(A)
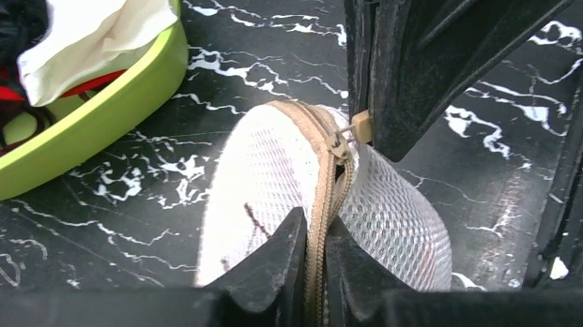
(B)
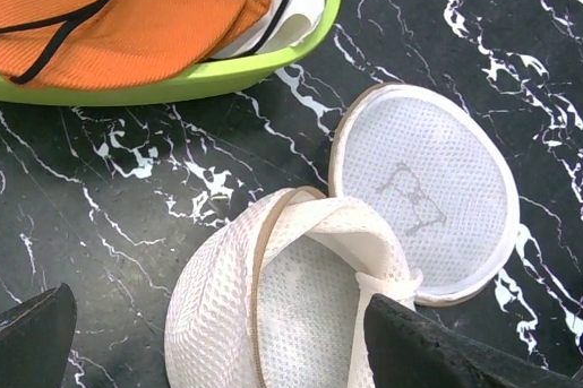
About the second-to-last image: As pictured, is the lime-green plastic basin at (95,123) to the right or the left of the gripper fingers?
Left.
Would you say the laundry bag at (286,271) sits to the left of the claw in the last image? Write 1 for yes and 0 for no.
0
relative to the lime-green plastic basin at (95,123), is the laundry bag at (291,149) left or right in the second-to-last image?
Right.
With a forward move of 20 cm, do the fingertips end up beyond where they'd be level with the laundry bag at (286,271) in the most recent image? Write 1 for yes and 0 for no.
1
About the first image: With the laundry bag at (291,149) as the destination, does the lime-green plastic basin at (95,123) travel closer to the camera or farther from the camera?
Closer.
